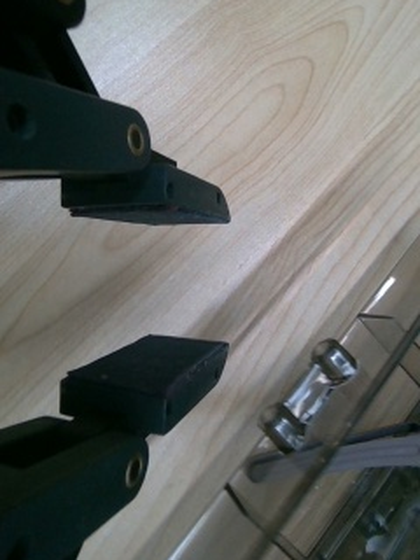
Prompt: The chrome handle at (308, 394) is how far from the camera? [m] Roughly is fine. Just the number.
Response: 0.11

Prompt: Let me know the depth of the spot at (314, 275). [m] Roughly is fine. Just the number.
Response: 0.17

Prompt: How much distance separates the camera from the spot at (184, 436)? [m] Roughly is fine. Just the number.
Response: 0.15

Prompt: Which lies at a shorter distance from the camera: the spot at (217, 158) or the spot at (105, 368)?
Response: spot at (105, 368)

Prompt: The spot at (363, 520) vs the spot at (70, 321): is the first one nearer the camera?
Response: No

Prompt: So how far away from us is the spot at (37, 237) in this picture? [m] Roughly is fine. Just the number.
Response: 0.13

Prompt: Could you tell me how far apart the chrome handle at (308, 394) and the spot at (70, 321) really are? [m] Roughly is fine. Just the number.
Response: 0.08

